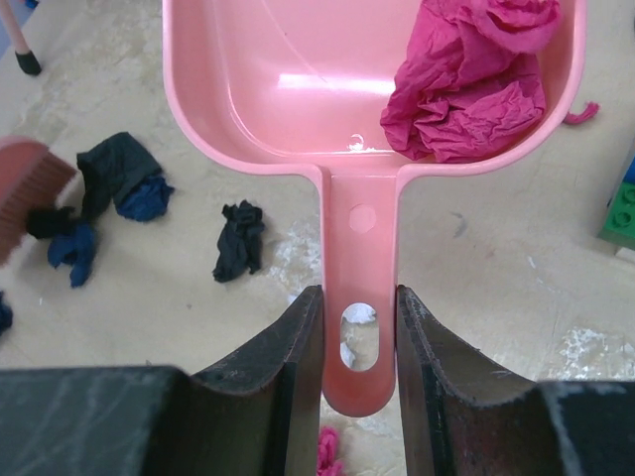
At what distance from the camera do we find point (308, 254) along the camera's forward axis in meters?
0.342

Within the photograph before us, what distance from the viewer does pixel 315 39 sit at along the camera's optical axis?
167mm

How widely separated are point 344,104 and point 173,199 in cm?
28.4

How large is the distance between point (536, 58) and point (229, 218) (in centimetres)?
27.3

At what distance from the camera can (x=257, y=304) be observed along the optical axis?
1.128ft

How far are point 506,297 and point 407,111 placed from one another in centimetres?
18.4

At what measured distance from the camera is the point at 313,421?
0.107m

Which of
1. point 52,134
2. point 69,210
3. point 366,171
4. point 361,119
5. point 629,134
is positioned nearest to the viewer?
point 366,171

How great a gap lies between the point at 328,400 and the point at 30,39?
2.156ft

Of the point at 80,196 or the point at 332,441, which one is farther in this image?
the point at 80,196

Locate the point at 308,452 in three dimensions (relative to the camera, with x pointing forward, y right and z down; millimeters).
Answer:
(100, -2, 50)

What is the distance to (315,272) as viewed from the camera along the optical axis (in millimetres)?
335

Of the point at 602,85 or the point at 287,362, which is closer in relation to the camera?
the point at 287,362

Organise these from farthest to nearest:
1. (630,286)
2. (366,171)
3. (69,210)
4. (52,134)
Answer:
(52,134) > (69,210) > (630,286) > (366,171)

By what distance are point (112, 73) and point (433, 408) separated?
54.6 cm

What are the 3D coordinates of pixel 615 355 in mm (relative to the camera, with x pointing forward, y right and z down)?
(242, 182, 72)

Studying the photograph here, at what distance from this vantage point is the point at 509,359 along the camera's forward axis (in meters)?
0.264

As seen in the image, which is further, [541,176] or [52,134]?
[52,134]

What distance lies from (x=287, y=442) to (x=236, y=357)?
0.90 inches

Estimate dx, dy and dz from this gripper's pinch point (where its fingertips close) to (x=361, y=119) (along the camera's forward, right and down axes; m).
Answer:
(0.018, 0.003, -0.074)

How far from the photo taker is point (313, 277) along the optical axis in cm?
33.4

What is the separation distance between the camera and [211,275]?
1.208 ft

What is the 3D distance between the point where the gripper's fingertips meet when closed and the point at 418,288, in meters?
0.165

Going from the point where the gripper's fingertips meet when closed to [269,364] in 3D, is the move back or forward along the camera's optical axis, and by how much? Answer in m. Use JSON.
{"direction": "back", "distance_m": 0.064}

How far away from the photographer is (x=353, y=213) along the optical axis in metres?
0.141

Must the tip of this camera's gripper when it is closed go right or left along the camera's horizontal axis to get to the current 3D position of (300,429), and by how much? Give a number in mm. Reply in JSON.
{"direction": "left", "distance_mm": 18}

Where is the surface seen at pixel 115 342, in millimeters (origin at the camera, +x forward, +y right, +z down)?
(381, -169, 89)
